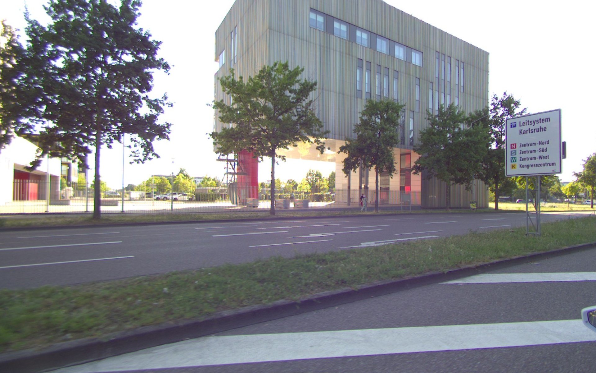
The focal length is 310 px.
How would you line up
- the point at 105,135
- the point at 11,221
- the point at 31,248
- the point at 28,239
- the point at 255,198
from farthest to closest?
the point at 255,198 > the point at 105,135 > the point at 11,221 > the point at 28,239 > the point at 31,248

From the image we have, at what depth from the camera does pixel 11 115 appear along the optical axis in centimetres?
1315

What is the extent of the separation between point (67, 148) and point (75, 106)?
3547 millimetres

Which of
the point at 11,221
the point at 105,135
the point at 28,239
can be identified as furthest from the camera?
the point at 105,135

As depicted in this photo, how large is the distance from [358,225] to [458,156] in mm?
20978

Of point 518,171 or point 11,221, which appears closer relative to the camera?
point 518,171

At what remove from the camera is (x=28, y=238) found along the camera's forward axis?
10.0m

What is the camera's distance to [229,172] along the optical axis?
3879 cm

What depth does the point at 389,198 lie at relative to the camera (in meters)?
43.6

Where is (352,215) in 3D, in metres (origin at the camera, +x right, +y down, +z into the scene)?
(3.83, 1.86, 22.39)

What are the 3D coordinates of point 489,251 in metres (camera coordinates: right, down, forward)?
(4.11, 1.32, 6.63)

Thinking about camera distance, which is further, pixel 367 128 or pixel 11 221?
pixel 367 128

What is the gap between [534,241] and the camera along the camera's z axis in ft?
27.2

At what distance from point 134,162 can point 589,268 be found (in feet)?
65.5

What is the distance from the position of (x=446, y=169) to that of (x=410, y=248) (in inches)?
1090

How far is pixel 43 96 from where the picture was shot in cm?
1368

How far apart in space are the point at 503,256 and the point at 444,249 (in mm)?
1251

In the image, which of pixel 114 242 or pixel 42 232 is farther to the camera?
pixel 42 232

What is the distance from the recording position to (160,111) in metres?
15.9

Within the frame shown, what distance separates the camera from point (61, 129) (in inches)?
560

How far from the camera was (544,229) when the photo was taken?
1070 cm

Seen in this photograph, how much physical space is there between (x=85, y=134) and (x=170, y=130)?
4.66 metres

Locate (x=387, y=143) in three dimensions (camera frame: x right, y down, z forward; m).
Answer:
(7.28, -3.61, 25.46)
